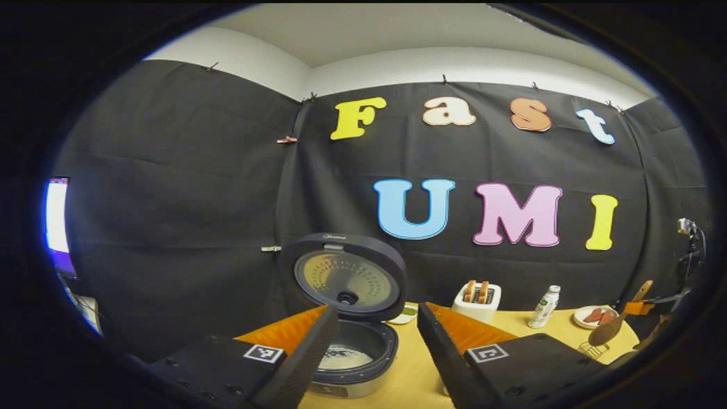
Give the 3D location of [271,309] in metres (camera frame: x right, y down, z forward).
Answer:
(-0.594, 0.735, 1.167)

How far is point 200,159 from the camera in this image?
84.0 cm

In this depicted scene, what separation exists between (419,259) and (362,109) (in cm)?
93.0

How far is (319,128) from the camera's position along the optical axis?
1.250 m

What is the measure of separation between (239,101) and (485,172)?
1.329 metres

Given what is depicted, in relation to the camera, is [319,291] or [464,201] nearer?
[319,291]

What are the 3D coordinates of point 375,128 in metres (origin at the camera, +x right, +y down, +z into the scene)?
(0.055, -0.446, 1.073)

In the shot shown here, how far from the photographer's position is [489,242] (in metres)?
0.794

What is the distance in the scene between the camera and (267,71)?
4.083 feet

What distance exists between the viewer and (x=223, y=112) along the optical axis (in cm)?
91.3

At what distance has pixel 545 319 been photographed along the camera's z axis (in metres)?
0.458

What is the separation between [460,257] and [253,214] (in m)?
1.075

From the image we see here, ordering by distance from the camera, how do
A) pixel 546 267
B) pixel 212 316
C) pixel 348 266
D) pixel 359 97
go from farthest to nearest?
pixel 359 97 → pixel 212 316 → pixel 546 267 → pixel 348 266

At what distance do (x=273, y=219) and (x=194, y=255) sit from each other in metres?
0.545

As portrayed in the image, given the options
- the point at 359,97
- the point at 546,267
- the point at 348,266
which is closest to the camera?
the point at 348,266

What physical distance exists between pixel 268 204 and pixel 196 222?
0.462 m

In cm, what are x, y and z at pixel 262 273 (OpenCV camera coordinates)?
(-60.2, 44.4, 114.3)

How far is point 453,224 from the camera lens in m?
0.870

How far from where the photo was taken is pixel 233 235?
1.014 meters

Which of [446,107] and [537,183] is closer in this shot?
[537,183]

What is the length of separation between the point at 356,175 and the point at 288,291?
0.908m

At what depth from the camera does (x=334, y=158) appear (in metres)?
1.175
